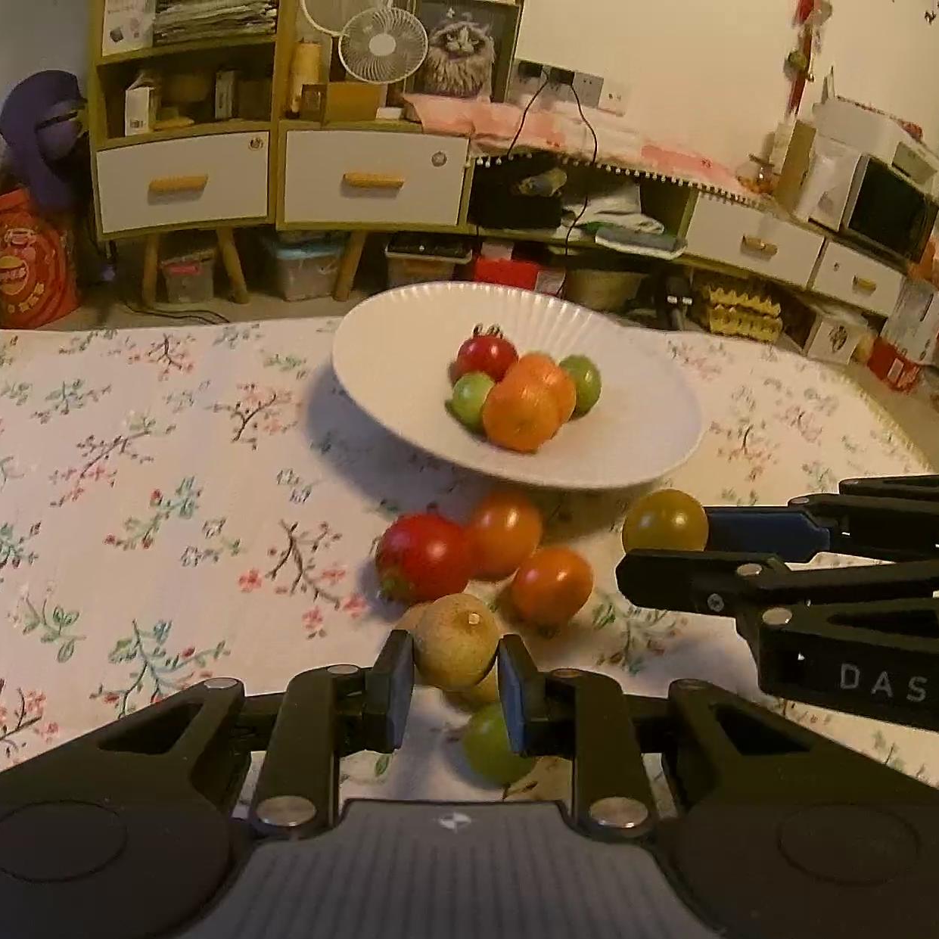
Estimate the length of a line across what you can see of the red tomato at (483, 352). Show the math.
Real size ≈ 3.5 cm
Edges: (458, 352), (517, 354)
Size in pixels = √((517 − 458)² + (354 − 352)²) = 59 px
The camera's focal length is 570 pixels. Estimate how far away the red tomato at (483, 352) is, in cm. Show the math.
Depth = focal length × real size / size in pixels = 570 × 3.5 / 59 = 33.8 cm
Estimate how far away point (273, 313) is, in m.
1.077
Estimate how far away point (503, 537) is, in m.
0.233
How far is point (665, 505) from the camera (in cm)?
17.3
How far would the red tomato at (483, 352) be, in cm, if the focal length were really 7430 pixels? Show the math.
Depth = focal length × real size / size in pixels = 7430 × 3.5 / 59 = 440.8 cm
